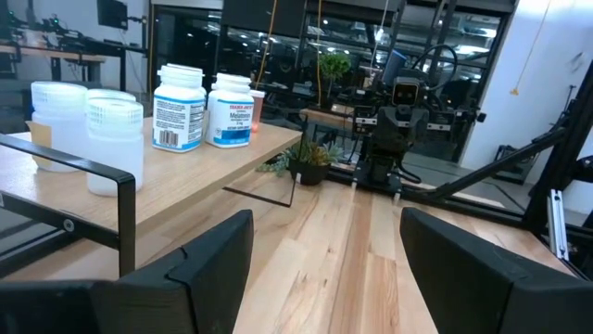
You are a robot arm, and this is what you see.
pixel 559,63 vs pixel 191,289 farther ... pixel 559,63
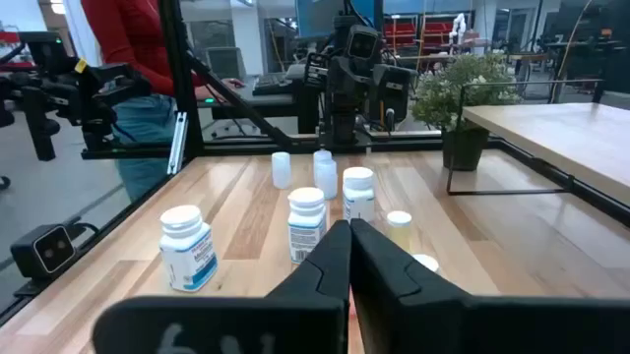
pixel 333,241 vs pixel 24,198 farther ... pixel 24,198
